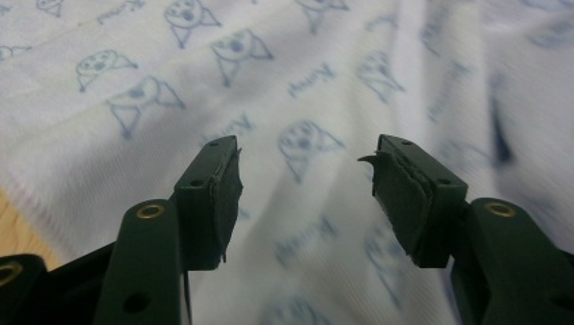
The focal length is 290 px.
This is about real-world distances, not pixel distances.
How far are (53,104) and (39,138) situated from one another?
22 millimetres

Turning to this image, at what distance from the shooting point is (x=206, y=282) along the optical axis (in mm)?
100

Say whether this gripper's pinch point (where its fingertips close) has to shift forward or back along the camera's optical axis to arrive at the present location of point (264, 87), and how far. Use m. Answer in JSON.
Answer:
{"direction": "forward", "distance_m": 0.031}

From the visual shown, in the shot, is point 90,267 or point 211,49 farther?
point 211,49

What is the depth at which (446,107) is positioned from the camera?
0.134m

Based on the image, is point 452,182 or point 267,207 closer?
point 452,182

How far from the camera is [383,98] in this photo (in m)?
0.137

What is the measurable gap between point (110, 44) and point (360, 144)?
144mm

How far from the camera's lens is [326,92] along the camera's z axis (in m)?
0.141

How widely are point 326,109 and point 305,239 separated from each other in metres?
0.062

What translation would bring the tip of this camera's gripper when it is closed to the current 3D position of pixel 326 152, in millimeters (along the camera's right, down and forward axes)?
(6, -6, 9)

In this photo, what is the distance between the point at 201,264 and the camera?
3.01 inches

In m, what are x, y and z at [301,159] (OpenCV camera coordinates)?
(0.006, -0.001, 0.119)

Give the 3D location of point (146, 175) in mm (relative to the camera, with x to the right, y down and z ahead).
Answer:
(-56, 5, 117)

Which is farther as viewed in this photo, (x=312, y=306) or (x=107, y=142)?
(x=107, y=142)

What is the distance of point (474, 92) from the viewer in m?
0.137

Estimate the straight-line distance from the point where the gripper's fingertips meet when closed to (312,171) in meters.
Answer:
0.005

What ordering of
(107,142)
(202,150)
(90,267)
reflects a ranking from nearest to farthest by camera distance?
(90,267) → (202,150) → (107,142)

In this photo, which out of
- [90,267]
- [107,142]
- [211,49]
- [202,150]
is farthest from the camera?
[211,49]

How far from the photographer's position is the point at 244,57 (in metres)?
0.151

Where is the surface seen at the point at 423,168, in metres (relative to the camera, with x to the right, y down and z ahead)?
(0.036, 0.002, 0.078)

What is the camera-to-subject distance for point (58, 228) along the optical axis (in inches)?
4.07

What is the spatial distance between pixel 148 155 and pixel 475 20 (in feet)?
0.617

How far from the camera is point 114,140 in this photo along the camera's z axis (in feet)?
0.392

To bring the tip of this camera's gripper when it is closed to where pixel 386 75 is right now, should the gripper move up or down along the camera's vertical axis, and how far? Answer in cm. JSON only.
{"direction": "up", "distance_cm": 4.6}

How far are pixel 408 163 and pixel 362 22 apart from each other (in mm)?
116
